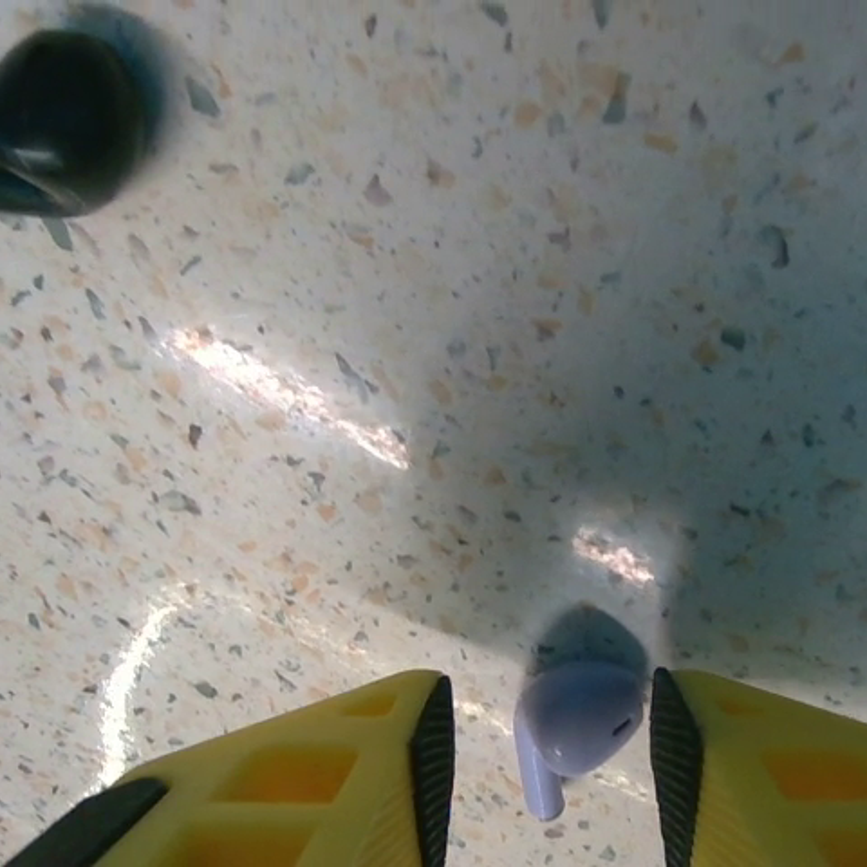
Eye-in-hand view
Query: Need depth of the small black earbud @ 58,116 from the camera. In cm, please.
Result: about 7.0 cm
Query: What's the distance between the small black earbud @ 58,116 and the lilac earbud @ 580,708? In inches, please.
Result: about 3.6 in
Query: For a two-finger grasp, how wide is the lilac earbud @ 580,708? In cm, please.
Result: about 1.4 cm
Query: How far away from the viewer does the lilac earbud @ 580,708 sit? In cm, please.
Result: about 9.5 cm
